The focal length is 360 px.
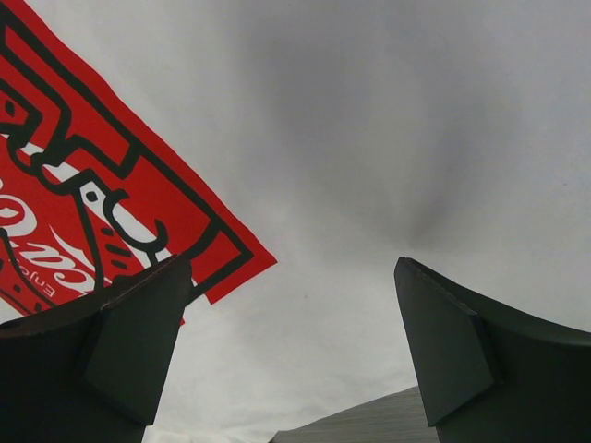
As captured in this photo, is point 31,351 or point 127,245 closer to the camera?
point 31,351

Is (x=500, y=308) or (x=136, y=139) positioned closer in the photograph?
(x=500, y=308)

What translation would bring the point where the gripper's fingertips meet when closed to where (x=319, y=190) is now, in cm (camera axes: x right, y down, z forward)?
(1.3, -3.2, 2.2)

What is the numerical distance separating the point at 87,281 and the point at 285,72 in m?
0.22

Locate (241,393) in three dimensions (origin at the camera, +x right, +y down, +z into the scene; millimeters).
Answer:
(-43, 135, 280)

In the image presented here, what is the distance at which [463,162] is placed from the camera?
0.14m

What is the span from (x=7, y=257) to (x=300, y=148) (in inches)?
10.22

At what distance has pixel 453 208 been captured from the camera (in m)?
0.16

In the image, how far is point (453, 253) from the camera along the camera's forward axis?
16.7 cm

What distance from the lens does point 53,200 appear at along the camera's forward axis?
9.00 inches

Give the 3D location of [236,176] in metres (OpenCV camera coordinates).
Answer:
(-0.030, -0.022, 0.180)

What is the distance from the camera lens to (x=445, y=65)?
0.13 metres

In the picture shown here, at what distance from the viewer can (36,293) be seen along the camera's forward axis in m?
0.29

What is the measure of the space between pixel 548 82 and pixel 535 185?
3.9 cm

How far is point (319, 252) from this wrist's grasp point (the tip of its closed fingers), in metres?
0.04

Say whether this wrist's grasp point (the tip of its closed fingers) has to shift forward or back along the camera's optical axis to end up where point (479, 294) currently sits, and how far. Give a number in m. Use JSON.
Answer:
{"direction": "back", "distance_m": 0.048}

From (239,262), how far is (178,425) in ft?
0.76

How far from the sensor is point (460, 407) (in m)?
0.09

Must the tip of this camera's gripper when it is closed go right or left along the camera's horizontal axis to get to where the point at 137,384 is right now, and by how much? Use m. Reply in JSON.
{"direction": "left", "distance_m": 0.043}

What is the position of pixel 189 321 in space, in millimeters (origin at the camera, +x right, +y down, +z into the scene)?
(-75, 70, 251)

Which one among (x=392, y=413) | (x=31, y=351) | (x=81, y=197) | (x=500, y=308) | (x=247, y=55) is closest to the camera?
(x=31, y=351)

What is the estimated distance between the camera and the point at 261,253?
20.1 cm

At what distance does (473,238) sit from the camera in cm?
16.1

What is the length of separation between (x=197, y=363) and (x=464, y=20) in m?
0.27

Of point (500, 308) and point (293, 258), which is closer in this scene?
point (500, 308)

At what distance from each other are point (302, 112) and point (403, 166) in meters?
0.05

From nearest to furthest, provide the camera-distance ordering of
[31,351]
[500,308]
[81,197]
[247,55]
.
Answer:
1. [31,351]
2. [500,308]
3. [247,55]
4. [81,197]
